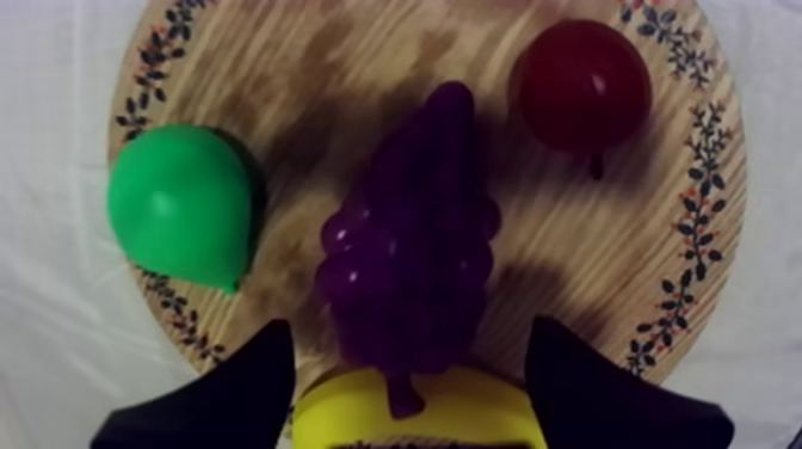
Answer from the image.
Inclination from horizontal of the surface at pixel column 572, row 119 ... 24 deg
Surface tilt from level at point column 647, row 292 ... 10 deg
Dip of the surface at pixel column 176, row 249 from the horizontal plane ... 36 deg
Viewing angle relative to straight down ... 21 deg
